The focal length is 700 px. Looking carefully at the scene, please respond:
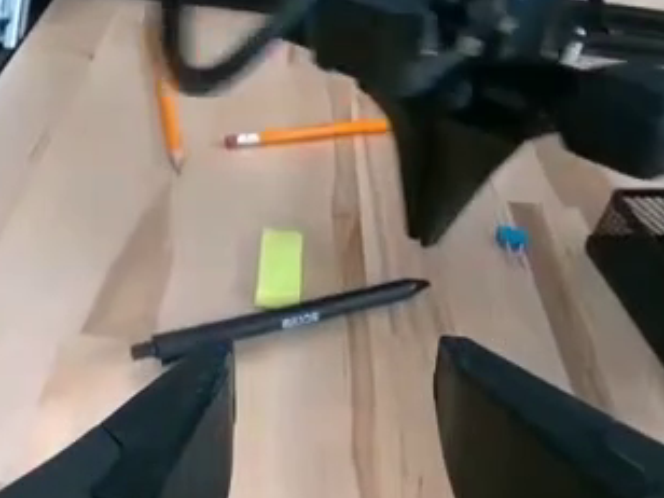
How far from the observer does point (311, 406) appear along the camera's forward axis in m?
0.278

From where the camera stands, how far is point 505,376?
0.296ft

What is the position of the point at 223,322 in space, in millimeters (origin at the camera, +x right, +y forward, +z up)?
(-47, 294, -31)

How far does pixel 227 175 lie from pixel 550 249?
179 mm

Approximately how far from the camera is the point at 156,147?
0.391 meters

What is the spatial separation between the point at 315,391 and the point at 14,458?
0.382 ft

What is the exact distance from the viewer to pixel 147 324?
294 mm

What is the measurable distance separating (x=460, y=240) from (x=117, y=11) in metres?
0.321

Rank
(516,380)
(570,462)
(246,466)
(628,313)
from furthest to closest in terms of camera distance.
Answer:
(628,313) > (246,466) > (516,380) > (570,462)

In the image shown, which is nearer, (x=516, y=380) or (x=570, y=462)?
(x=570, y=462)

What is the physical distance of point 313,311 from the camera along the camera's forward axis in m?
0.306

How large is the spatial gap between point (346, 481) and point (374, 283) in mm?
108

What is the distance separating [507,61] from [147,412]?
20.1 centimetres

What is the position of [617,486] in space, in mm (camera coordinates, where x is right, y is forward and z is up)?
(25, 63, -21)

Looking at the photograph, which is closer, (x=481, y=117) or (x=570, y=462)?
(x=570, y=462)

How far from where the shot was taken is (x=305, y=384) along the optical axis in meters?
0.286

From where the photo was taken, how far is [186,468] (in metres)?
0.071

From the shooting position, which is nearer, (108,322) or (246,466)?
(246,466)

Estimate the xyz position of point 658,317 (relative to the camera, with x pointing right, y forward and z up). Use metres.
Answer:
(0.153, 0.339, -0.032)

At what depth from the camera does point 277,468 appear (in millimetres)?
255

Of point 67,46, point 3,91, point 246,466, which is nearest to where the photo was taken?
point 246,466

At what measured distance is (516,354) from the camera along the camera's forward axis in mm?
320

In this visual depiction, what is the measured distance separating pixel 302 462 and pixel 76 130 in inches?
9.44
